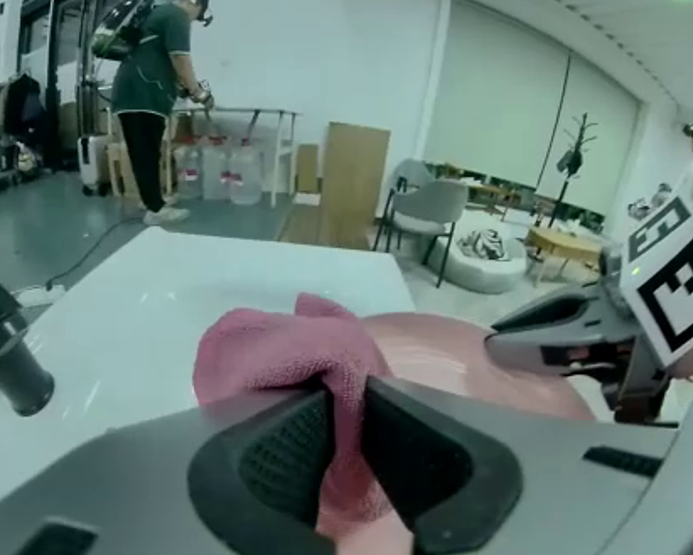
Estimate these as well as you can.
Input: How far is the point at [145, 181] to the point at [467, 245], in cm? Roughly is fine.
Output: Roughly 245 cm.
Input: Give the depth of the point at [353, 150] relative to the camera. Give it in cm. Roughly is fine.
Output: I'd estimate 238 cm.
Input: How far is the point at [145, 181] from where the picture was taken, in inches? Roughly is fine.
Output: It's roughly 51 in from the lens.
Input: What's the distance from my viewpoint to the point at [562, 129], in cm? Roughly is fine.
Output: Roughly 248 cm from the viewpoint.
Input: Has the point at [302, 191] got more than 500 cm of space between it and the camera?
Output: No
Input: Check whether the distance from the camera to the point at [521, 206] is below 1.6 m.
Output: No
